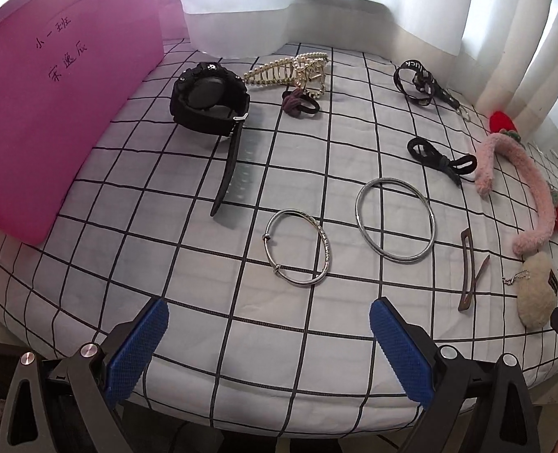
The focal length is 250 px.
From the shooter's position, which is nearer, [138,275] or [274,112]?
[138,275]

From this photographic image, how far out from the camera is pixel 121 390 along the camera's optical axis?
0.058m

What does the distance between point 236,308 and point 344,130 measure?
0.179m

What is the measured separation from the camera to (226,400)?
0.412 feet

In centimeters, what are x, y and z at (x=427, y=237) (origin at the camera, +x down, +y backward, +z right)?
(0.9, -17.6, 11.9)

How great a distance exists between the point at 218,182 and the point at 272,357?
13.1 centimetres

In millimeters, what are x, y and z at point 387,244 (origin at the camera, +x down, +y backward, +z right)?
(13, -173, 80)

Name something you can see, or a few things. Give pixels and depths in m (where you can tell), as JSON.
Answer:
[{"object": "brown hair clip", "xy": [469, 270], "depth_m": 0.166}, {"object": "dark scrunchie", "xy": [298, 102], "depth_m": 0.209}, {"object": "large silver bangle", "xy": [393, 219]}, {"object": "black watch", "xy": [207, 100], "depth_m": 0.203}, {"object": "small silver bangle", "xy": [296, 248]}, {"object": "pink folder", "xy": [35, 108]}]

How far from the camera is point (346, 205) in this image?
0.603 feet

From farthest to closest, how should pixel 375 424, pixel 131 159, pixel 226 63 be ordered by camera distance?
pixel 226 63 > pixel 131 159 > pixel 375 424

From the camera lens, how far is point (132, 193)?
181 mm

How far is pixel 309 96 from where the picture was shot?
0.752 ft

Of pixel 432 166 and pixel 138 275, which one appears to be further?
pixel 432 166

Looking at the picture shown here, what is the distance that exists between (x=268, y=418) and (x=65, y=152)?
0.867 ft

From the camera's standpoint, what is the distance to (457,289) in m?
0.159

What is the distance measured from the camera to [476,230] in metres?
0.181

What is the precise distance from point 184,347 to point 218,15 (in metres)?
0.336

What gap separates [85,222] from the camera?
0.550 feet
